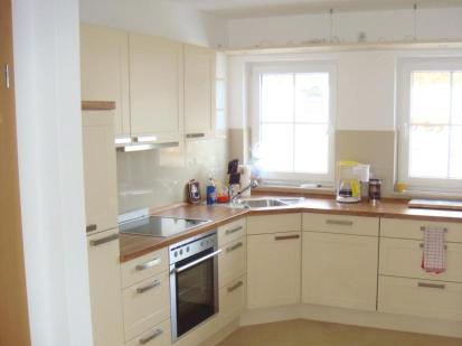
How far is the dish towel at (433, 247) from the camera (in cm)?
405.1
